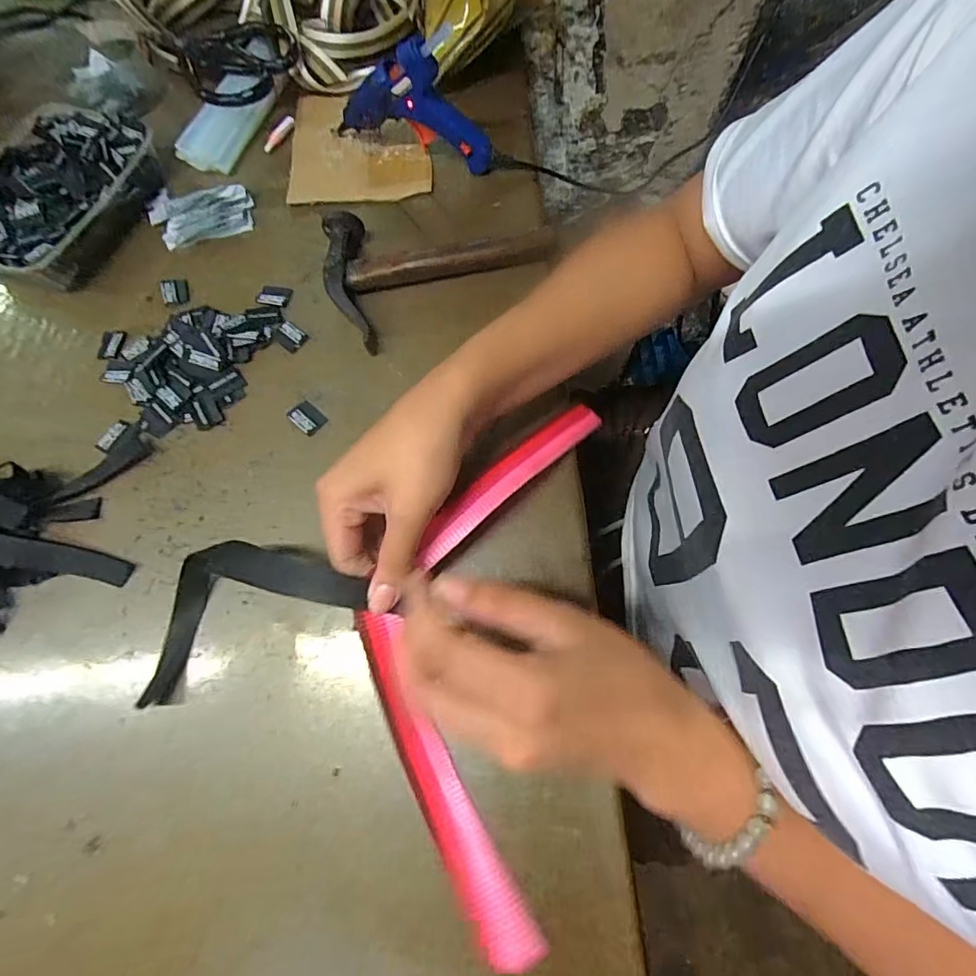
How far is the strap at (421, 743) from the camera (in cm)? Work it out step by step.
Edges: (571, 407), (514, 975)
Physical size ≈ 33.8 cm
Apparent size = √((571 − 514)² + (975 − 407)²) = 571 px
Focal length ≈ 480 px
Distance from the camera = focal length × physical size / apparent size = 480 × 33.8 / 571 = 28.4 cm
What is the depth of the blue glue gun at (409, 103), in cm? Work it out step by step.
Edges: (343, 109), (494, 160)
Physical size ≈ 13.3 cm
Apparent size = √((494 − 343)² + (160 − 109)²) = 159 px
Distance from the camera = focal length × physical size / apparent size = 480 × 13.3 / 159 = 40.2 cm
